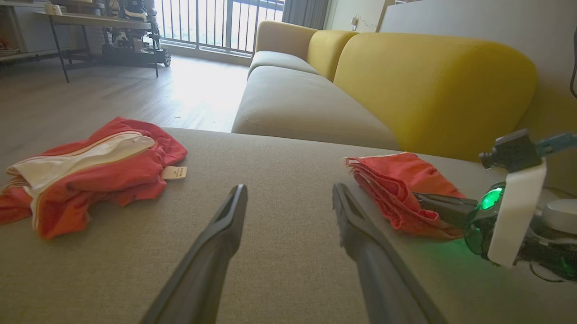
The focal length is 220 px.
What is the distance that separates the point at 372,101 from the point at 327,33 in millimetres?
1377

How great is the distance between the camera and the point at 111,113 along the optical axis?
1321mm

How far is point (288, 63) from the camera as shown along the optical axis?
1.846m

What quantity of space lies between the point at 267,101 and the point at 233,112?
967 mm

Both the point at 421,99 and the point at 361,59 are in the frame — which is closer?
the point at 421,99

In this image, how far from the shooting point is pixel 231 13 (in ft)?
10.979

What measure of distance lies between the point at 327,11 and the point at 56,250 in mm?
3895

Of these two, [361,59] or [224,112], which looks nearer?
[361,59]

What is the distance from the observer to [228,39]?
3524 millimetres

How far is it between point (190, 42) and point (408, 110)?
3.824 m

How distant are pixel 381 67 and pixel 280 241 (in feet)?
3.437

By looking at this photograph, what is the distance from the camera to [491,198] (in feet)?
0.719

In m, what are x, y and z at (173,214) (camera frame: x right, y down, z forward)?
(-0.134, 0.050, 0.254)

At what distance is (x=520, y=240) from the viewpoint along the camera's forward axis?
0.172 metres

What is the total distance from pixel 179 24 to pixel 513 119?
416.2 cm

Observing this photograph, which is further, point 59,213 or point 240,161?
point 240,161

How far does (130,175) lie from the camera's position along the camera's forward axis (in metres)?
0.243

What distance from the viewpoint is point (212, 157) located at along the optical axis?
1.211 ft

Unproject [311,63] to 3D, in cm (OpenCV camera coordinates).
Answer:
(24.4, -115.7, 233.0)

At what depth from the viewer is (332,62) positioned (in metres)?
1.696

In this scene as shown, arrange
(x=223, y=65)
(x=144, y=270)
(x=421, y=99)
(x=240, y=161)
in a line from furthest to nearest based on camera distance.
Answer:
(x=223, y=65) > (x=421, y=99) > (x=240, y=161) > (x=144, y=270)

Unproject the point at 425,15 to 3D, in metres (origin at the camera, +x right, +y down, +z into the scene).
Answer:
(0.771, -0.880, 1.197)

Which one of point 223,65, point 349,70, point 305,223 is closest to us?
point 305,223
